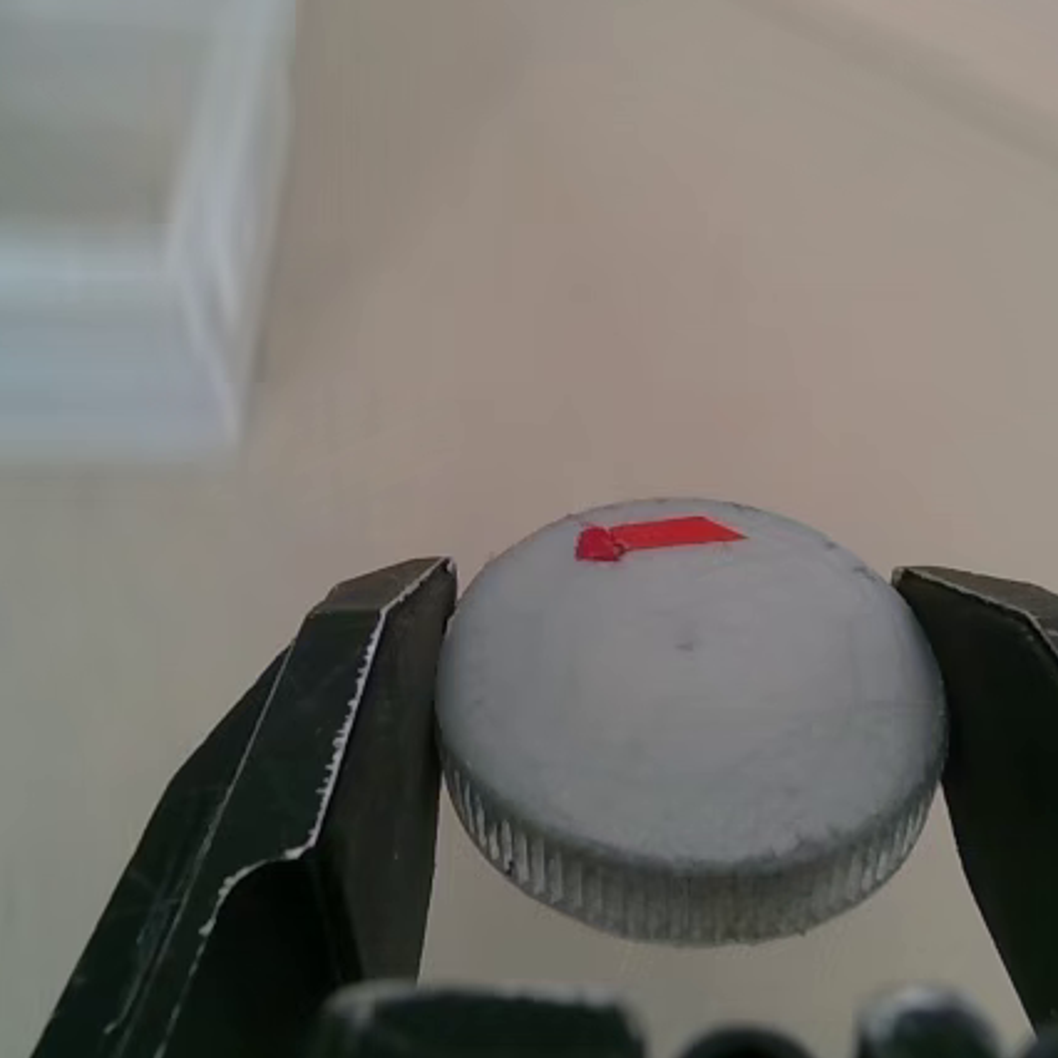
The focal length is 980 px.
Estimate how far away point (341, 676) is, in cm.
6.9
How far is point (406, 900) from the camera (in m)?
0.073
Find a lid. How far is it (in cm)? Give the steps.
Position in the image: (689, 711)
Edge pixels: (440, 722), (944, 722)
Apparent size = 944 - 440 = 504 px
Actual size ≈ 4.3 cm
Distance = focal length × actual size / apparent size = 980 × 4.3 / 504 = 8.4 cm
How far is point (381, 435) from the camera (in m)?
0.171
